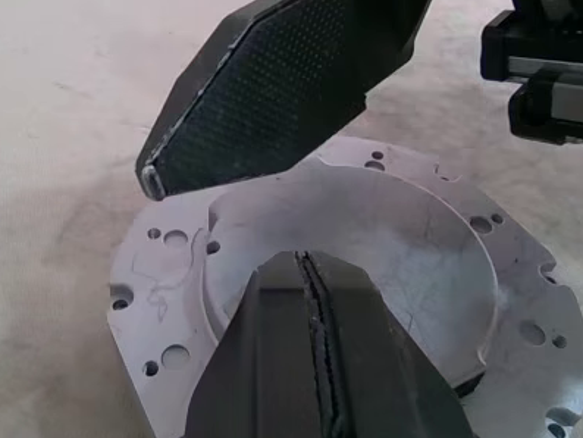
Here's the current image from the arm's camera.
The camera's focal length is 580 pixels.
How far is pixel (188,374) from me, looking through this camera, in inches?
4.2in
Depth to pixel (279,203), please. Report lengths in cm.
12.8cm
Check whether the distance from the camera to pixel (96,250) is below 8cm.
no
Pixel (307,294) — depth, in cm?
7.6cm
